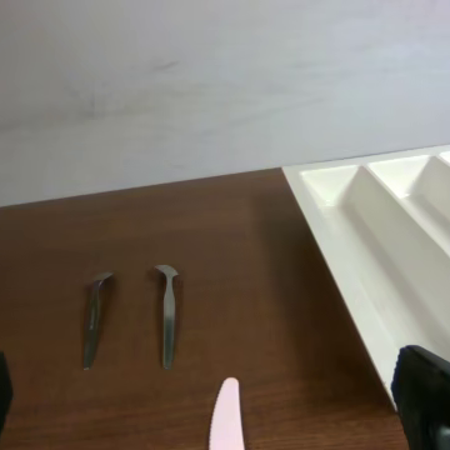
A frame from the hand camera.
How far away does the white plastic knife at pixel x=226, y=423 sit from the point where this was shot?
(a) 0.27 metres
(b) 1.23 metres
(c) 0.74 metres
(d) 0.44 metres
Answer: a
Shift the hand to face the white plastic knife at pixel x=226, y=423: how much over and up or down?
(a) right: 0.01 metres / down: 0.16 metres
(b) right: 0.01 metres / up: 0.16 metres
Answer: a
